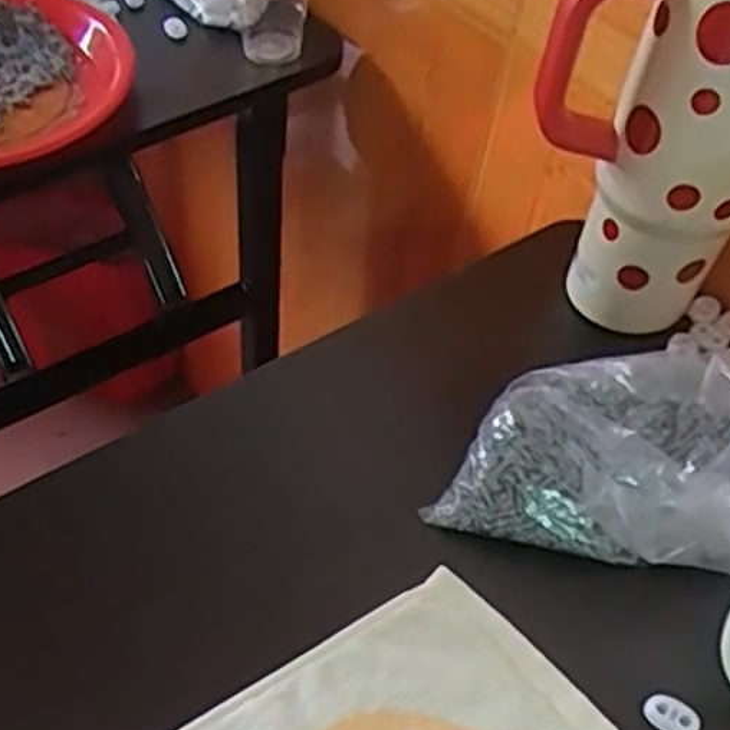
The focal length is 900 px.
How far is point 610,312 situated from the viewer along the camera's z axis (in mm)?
558

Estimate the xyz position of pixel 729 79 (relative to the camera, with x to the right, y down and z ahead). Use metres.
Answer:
(0.158, -0.123, 0.447)

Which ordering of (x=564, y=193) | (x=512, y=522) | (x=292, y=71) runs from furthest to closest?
(x=292, y=71) → (x=564, y=193) → (x=512, y=522)

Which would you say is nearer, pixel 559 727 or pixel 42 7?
pixel 559 727

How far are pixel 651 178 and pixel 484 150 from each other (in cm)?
24.8

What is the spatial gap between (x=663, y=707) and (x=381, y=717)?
124 millimetres

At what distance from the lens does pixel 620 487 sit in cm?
42.6

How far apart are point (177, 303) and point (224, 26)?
26.0cm

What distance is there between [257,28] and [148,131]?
6.11 inches

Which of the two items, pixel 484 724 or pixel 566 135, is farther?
pixel 566 135

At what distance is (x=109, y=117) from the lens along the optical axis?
68.3cm

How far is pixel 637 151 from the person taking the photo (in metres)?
0.49

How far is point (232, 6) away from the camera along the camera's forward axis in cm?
77.4

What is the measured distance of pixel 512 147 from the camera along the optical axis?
2.355 feet

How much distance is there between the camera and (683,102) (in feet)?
1.51

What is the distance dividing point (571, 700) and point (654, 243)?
25.5cm

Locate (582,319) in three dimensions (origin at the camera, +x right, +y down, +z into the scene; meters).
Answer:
(0.129, -0.024, 0.575)

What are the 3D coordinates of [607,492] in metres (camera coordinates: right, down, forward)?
(0.110, 0.060, 0.427)

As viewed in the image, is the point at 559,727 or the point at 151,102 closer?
the point at 559,727

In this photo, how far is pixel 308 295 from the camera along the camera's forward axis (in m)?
1.02

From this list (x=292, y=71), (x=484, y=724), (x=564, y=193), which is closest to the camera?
(x=484, y=724)

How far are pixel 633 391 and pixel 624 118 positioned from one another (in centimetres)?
13.8

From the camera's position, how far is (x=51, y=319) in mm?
1269
